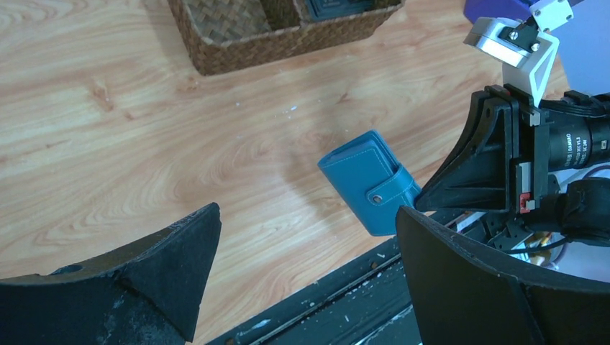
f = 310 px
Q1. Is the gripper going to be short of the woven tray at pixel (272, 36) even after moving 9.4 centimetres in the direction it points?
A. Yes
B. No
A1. A. Yes

